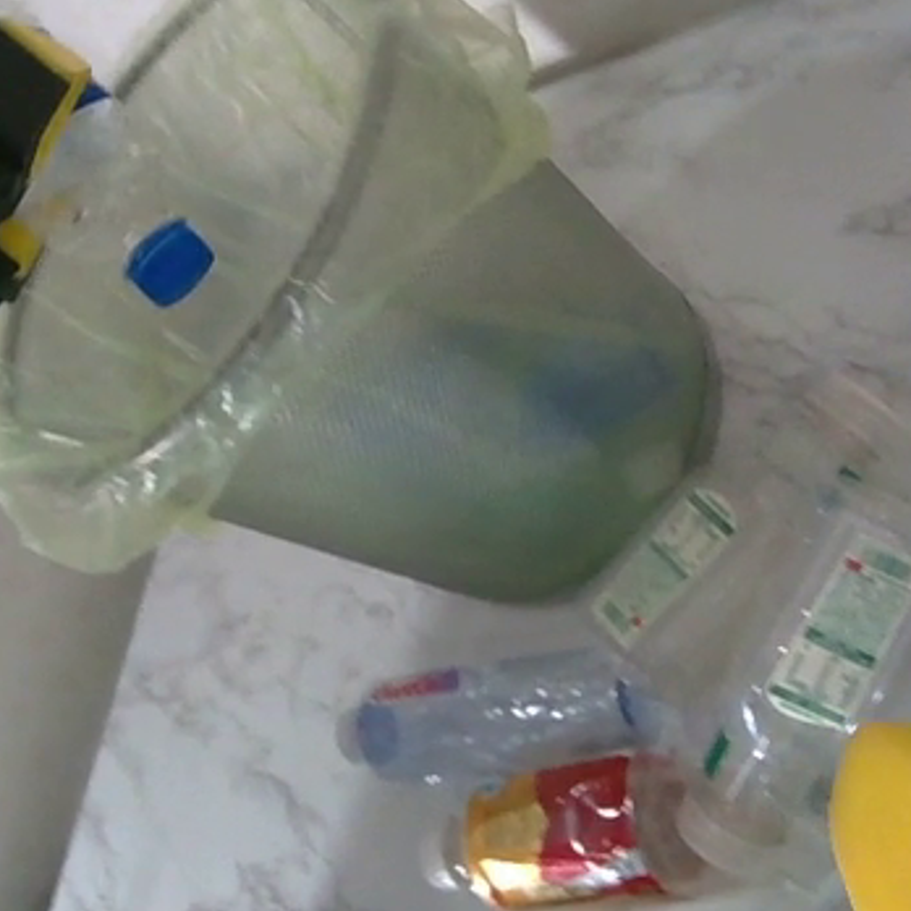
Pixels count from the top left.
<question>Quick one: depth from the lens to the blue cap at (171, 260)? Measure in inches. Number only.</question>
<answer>15.0</answer>
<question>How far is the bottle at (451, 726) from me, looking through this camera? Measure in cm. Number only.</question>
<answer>52.0</answer>
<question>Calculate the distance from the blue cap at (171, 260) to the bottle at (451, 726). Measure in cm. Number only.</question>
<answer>28.6</answer>
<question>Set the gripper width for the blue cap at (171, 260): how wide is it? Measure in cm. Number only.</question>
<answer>2.9</answer>
